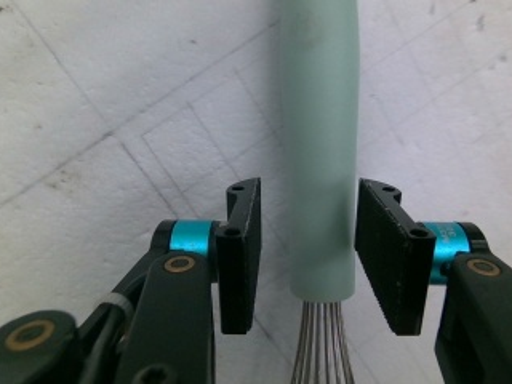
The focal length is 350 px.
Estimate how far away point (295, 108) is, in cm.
9.2
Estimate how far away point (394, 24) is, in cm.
12.4
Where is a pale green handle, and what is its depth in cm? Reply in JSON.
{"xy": [320, 31], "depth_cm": 8.7}
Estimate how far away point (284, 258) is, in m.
0.133
